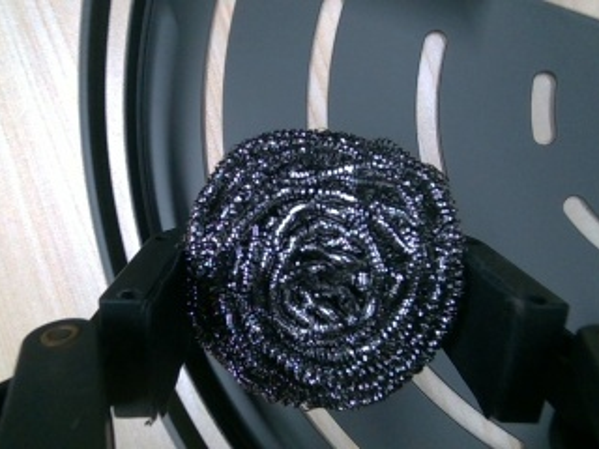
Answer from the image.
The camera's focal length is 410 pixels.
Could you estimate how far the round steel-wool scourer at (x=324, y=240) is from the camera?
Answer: About 2.5 inches
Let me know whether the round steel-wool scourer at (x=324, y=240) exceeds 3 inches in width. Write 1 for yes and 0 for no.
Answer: 0
